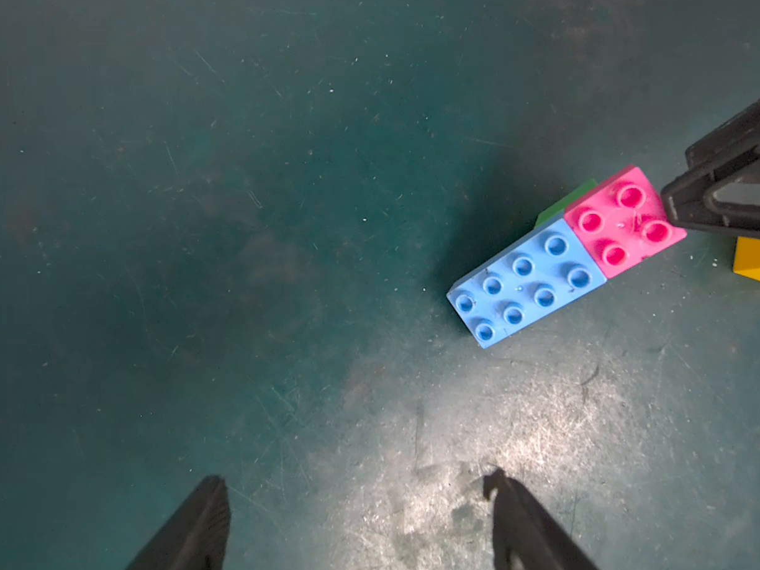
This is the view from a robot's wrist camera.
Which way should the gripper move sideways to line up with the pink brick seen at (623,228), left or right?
right
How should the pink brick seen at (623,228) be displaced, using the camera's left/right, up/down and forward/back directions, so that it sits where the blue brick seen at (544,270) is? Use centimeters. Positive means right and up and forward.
-2.5, -1.5, +1.2
